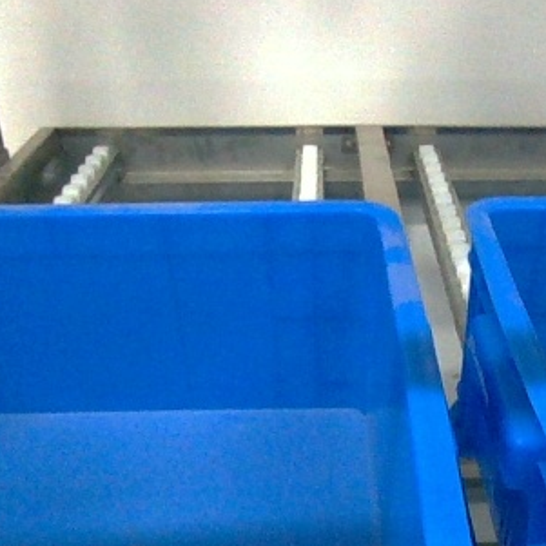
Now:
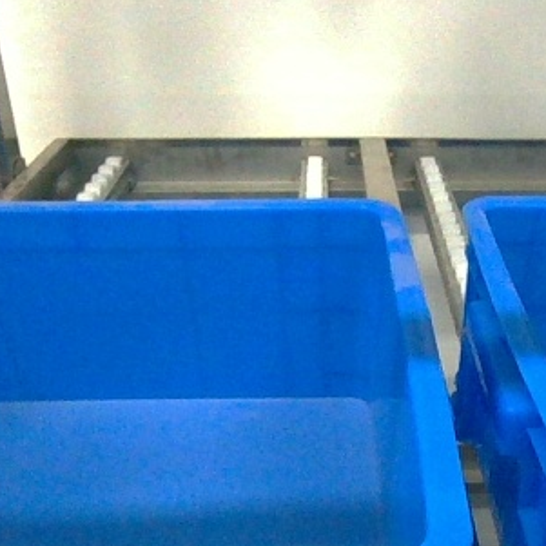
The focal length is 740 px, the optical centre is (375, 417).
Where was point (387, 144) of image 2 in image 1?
[384, 132]
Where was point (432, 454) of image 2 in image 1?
[435, 501]
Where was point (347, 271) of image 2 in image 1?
[342, 277]
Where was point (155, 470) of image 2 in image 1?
[140, 489]
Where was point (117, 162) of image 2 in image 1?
[105, 151]
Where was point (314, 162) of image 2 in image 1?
[309, 151]
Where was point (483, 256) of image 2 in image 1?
[487, 264]
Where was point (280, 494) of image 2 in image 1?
[272, 515]
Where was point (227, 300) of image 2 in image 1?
[215, 308]
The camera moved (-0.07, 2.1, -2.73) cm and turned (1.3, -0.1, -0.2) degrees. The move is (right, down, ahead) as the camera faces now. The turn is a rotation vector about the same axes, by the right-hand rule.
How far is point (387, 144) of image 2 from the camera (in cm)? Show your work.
Match in image 1: (384, 132)
Lens distortion: small
Corrected for the turn = (384, 132) rotated by (-1.3, 0.1, 0.2) degrees = (386, 151)
Disparity in y = 151 - 144 = 7 px, too small to triangulate
Estimated depth: about 111.5 cm
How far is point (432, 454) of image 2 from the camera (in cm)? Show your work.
Match in image 1: (435, 501)
Lens distortion: small
Corrected for the turn = (435, 501) rotated by (-1.3, 0.1, 0.2) degrees = (436, 518)
Disparity in y = 518 - 454 = 64 px
Pixels from centre = 518 - 417 = 101 px
Depth = (focal length * move down - pixels from centre * move ahead) / disparity = (740 * 2.1 - 101 * (-2.73)) / 64 = (1554 - (-275.73)) / 64 = 1829.73 / 64 = 28.6 cm
